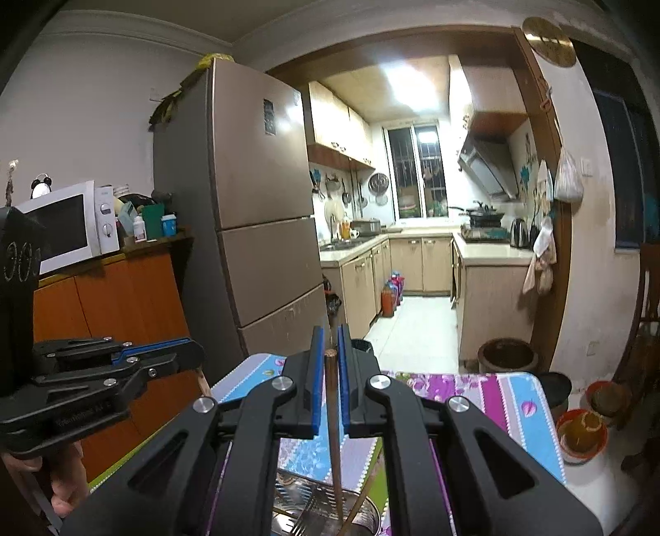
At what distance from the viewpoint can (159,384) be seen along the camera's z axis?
2.403 feet

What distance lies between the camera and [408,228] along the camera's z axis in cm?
303.2

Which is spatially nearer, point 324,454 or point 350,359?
point 350,359

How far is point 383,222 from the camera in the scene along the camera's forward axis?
329.6cm

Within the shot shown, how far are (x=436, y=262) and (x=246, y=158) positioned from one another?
2.451m

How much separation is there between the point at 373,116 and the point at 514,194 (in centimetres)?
204.4

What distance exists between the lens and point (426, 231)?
2.752 m

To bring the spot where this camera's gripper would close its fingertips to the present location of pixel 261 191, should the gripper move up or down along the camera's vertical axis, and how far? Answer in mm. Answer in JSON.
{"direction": "up", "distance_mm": 345}

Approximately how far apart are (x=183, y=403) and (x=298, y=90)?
2130 millimetres

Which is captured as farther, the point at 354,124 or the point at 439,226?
the point at 439,226

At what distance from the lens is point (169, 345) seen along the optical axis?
12.1 cm

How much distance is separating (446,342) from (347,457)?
1.834 metres

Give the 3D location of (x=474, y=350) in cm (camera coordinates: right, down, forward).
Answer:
(95.2, 51.3, 143.6)

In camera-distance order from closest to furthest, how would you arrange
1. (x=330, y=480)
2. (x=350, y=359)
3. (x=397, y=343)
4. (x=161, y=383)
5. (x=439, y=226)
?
(x=350, y=359)
(x=330, y=480)
(x=161, y=383)
(x=397, y=343)
(x=439, y=226)

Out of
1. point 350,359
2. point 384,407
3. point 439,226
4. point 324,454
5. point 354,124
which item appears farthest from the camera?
point 439,226

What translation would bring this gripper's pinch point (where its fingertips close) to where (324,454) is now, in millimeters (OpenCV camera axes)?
(-12, 271, 220)

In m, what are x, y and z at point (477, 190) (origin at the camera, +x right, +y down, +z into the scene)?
(1.757, -0.993, 2.578)

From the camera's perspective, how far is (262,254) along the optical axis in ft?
3.029

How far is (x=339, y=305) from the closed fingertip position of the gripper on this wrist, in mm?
1622

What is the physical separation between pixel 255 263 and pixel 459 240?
67.78 inches

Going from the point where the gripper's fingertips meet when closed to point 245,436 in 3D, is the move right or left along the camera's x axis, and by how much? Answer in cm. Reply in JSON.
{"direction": "left", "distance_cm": 2.4}

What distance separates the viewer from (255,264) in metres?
0.894

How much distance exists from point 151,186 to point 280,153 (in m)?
0.714

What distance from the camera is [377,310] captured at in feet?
8.097

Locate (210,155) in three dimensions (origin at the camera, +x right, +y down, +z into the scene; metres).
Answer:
(-0.406, -0.395, 0.718)

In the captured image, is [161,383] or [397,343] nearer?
[161,383]

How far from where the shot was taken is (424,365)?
166.5 cm
